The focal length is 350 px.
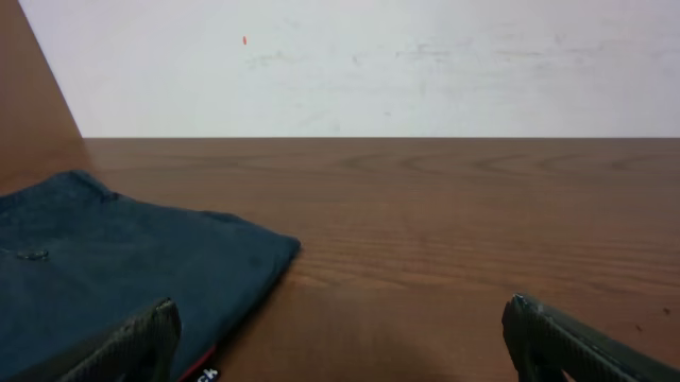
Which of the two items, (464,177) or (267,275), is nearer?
(267,275)

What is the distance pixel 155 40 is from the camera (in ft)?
1.821

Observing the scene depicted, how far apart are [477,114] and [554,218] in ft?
0.770

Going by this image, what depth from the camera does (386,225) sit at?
399mm

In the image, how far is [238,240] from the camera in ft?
0.992

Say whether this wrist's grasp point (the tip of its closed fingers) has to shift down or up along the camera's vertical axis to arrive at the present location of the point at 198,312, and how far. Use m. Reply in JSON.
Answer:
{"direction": "down", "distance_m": 0.047}

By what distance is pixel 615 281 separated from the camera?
31.9 centimetres

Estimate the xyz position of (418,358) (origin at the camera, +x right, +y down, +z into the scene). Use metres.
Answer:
(0.057, 0.126, 0.260)

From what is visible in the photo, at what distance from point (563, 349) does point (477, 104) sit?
0.554m

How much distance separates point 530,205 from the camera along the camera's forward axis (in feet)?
1.403

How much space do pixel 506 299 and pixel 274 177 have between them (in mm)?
334

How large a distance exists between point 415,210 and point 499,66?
0.289 m

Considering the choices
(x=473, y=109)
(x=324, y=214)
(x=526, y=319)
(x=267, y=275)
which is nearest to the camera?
(x=526, y=319)

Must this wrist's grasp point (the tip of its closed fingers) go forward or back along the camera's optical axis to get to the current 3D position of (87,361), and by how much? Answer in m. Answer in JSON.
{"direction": "back", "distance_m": 0.032}

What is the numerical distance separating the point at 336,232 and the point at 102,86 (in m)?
0.521

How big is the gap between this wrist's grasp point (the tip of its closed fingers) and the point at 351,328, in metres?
0.204

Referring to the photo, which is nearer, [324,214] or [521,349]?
[521,349]

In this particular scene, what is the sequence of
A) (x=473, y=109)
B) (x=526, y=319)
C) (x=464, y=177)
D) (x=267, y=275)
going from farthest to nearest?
1. (x=473, y=109)
2. (x=464, y=177)
3. (x=267, y=275)
4. (x=526, y=319)

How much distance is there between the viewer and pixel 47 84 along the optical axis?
1.955 ft

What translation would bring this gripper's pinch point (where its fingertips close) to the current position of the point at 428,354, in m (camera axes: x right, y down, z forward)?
(0.067, 0.091, 0.166)

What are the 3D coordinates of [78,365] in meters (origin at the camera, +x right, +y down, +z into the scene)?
(-0.047, 0.031, 0.061)

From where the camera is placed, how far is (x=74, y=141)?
2.101ft

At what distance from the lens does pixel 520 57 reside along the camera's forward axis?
52.4cm

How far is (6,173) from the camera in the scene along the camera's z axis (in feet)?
1.759

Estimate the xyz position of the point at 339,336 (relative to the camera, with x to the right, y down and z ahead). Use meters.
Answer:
(-0.002, 0.117, 0.276)

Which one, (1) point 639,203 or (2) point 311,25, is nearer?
(1) point 639,203

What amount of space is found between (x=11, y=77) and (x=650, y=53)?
0.989 m
